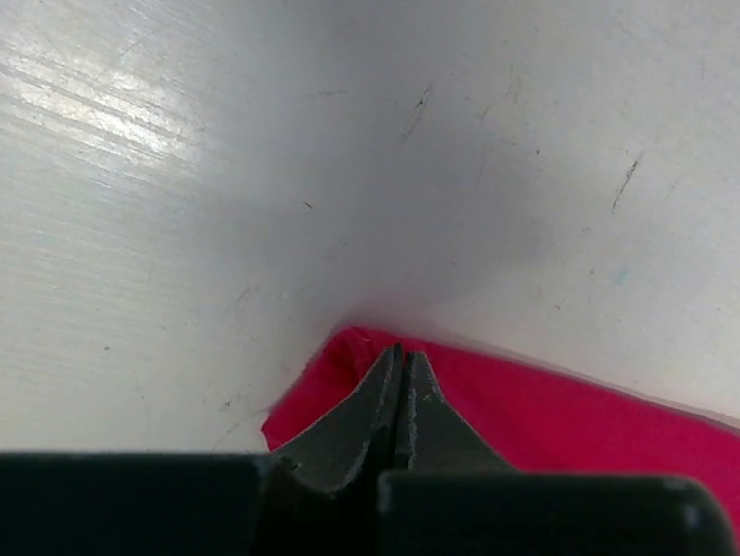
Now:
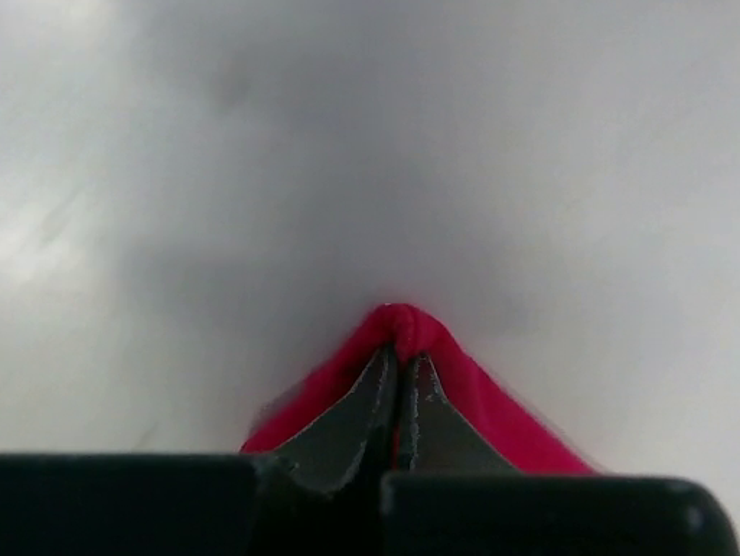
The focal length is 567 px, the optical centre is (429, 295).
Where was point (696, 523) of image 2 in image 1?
on the gripper
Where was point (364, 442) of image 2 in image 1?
on the gripper
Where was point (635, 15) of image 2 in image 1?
out of view
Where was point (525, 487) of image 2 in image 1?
on the gripper
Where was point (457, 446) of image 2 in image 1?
on the gripper
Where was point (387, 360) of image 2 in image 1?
on the gripper
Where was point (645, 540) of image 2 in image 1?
on the gripper
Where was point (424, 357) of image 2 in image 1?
on the gripper
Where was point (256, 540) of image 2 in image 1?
on the gripper
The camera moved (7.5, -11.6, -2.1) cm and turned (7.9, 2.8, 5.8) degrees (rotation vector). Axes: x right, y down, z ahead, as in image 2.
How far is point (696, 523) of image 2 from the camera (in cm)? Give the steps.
In image 1: it moves with the camera, so can't triangulate
Depth ≈ 3.2 cm
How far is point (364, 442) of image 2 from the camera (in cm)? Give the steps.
In image 1: it moves with the camera, so can't triangulate
Depth ≈ 8.5 cm
